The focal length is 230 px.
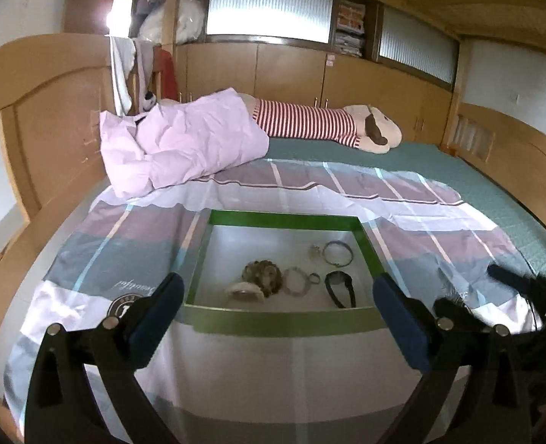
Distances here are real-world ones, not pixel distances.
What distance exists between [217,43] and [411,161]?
46.41 inches

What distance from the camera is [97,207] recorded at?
47.9 centimetres

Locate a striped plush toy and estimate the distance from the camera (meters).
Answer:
(315, 126), 1.038 meters

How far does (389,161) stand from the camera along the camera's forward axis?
92.7 cm

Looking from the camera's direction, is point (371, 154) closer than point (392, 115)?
Yes

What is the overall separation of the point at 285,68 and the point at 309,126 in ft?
1.290

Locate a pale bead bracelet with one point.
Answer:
[297,280]

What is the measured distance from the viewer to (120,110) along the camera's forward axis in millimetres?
572

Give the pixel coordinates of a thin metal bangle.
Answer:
(338, 252)

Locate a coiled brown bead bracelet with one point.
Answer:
(264,274)

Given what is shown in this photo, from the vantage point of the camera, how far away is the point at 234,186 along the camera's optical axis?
0.629 meters

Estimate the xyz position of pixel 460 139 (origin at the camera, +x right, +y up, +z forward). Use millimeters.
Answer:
(1379, 584, 1223)

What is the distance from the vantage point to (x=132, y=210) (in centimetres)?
49.8

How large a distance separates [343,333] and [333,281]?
3.71 inches

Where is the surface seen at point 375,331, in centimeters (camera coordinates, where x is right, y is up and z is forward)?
(15.5, -17.1, 30.7)

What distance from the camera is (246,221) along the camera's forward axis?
426 millimetres

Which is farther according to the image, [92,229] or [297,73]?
[297,73]

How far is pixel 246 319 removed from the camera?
264 mm

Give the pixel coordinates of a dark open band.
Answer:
(340,288)

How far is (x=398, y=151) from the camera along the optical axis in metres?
1.084

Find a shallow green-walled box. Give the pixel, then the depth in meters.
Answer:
(277,324), 0.274 meters

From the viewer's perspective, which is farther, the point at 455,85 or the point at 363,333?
the point at 455,85

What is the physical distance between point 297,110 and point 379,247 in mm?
830
